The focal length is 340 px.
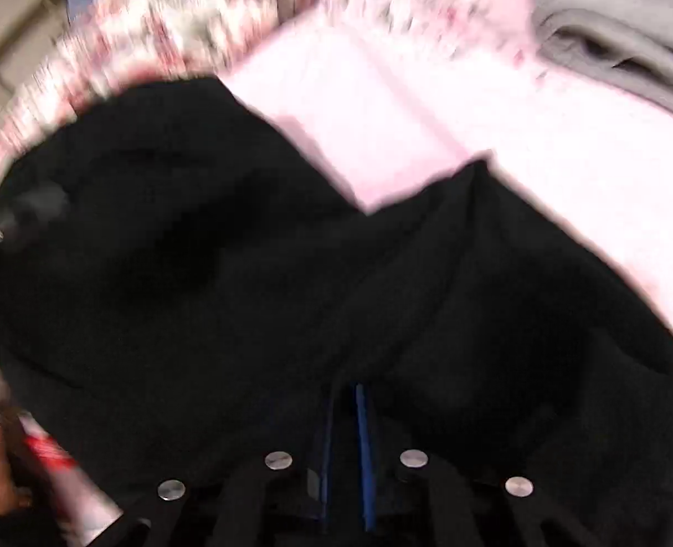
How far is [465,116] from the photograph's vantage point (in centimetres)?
19.9

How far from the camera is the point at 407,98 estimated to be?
0.225 metres

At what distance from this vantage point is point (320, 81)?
0.272 m

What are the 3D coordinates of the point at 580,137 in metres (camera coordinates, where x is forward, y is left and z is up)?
(0.163, -0.152, 0.091)

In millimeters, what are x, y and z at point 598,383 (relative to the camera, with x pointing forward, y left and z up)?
(97, -101, -39)

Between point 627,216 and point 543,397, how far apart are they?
12.0 cm

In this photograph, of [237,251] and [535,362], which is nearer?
[535,362]

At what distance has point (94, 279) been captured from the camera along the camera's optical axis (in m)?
0.150

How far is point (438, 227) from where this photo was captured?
0.467 feet

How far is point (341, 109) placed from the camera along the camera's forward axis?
245 mm

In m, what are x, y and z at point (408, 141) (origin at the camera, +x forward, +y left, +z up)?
(0.208, -0.046, 0.087)

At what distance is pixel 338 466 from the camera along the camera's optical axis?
0.336ft

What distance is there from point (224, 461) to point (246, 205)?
11.8cm

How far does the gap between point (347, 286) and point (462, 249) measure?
52 millimetres

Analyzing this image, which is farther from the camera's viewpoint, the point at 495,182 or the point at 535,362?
the point at 495,182

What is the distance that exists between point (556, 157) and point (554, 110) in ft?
0.148

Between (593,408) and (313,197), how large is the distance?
0.156 metres

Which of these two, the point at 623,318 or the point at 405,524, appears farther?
the point at 623,318

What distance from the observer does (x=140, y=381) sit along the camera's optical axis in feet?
0.446

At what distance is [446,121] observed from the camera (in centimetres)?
20.3

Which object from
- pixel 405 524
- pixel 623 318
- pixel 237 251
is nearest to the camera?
pixel 405 524

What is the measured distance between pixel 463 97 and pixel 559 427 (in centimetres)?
21.3

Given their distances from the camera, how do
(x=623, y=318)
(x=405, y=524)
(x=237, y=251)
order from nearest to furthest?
(x=405, y=524), (x=623, y=318), (x=237, y=251)
